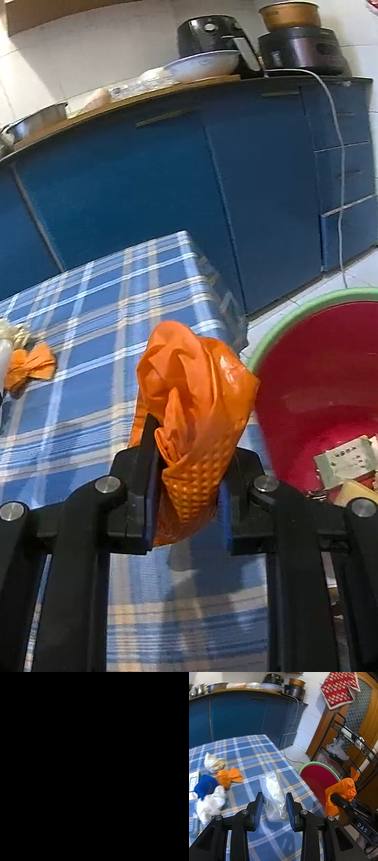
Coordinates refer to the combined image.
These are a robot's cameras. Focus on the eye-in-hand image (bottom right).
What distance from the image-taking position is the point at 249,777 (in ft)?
0.770

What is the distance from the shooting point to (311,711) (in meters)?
1.139

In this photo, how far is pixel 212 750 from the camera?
0.268 meters

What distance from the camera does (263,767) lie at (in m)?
0.275

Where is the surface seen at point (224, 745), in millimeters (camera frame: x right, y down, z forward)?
(-241, -90, 306)

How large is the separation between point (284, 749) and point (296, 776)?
1.226 m

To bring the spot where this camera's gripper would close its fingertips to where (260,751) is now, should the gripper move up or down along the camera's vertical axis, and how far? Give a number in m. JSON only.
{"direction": "up", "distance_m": 0.099}

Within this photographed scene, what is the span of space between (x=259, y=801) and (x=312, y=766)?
358mm

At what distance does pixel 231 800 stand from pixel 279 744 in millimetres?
1154

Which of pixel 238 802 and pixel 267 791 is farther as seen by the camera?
pixel 238 802

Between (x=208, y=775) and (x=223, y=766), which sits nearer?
(x=208, y=775)

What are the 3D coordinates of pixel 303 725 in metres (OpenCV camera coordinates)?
(0.336, -0.664, 1.338)

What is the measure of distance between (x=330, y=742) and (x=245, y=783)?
4.188 feet

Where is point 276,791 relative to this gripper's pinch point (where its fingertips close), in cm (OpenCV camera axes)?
(0.3, -0.8, -1.3)

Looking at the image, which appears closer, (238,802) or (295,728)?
(238,802)

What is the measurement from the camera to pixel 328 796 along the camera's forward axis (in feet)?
0.479

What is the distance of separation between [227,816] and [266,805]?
0.118 metres

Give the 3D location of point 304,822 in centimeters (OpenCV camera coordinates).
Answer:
(1.9, 4.7, 6.5)

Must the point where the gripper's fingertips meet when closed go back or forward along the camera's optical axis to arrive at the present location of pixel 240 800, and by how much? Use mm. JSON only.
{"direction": "forward", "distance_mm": 53}

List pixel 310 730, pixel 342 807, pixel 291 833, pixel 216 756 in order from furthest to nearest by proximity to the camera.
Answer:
1. pixel 310 730
2. pixel 216 756
3. pixel 291 833
4. pixel 342 807

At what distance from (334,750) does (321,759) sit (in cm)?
14.5

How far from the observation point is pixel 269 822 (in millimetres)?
163

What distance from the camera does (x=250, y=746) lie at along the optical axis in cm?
34.2

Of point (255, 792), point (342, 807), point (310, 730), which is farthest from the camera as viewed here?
point (310, 730)

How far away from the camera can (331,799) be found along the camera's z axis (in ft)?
0.457

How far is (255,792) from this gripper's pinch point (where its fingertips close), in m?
0.100

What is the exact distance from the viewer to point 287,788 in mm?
242
